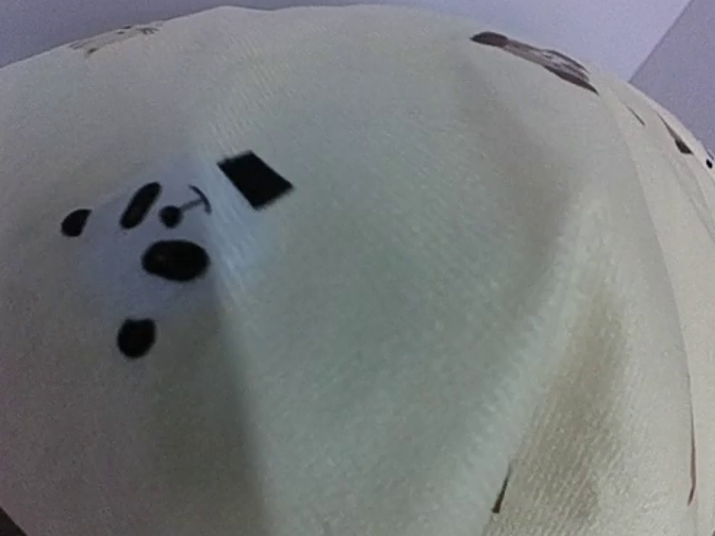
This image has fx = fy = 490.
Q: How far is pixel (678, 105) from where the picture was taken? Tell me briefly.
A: 61.1 cm from the camera.
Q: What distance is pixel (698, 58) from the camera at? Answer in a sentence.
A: That's 55.8 cm.
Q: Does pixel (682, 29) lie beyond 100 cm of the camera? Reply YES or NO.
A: NO
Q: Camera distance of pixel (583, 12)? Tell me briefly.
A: Approximately 53.3 cm.
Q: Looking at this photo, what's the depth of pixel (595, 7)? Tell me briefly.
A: Somewhere near 53.1 cm.
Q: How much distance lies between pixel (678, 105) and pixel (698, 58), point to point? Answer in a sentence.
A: They're about 8.1 cm apart.
